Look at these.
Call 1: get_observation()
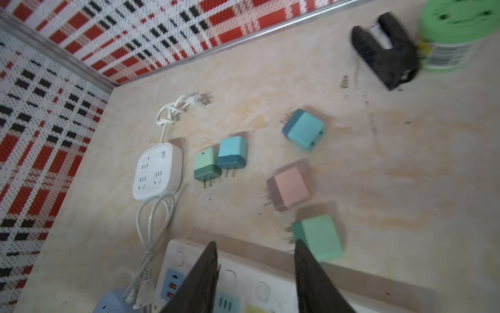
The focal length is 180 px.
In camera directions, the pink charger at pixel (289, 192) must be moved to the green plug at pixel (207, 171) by 12 cm left, 2 cm up and 7 cm forward.
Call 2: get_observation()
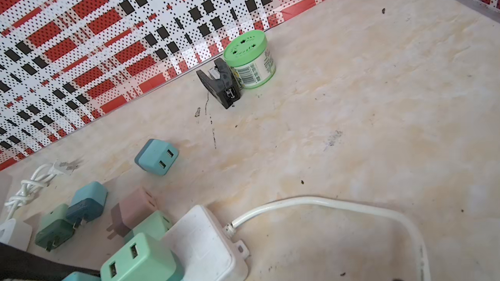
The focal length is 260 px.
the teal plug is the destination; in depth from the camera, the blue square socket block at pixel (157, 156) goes closer
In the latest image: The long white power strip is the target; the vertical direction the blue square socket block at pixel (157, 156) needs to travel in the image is down.
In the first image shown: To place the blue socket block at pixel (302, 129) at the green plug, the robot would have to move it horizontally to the left in the image.
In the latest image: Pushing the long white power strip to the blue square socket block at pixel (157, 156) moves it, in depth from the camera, farther
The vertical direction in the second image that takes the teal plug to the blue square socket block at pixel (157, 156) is up.
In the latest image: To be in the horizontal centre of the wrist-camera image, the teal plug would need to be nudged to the right.
